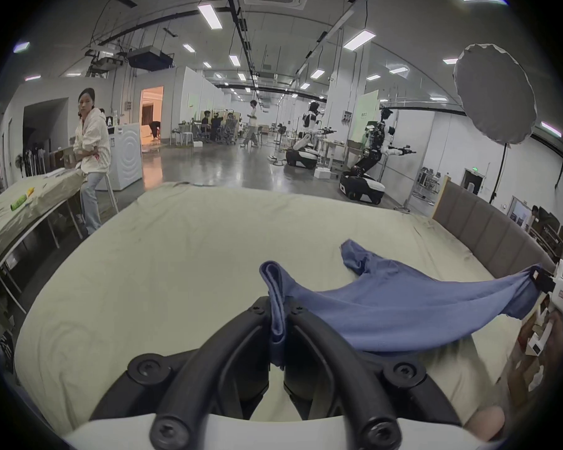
Query: Let me know how far beyond point [205, 319] point [401, 134] sits along the viewing direction.
Result: 2.24 m, approximately.
Query: Using depth, how far is point [239, 89] from point [233, 94]?
Result: Roughly 0.37 m.
Query: I'm checking: point [235, 170] further than 4 m from the camera? Return a boolean.
Result: False
Query: Between point [239, 89] and point [384, 147], which is further from where the shot was taken?
Result: Point [239, 89] is further.
Query: From this vantage point, how far off is point [406, 259]?
Result: Around 0.57 m.
Query: How far does the camera sit from point [233, 94]?
Result: I'd estimate 6.00 m.
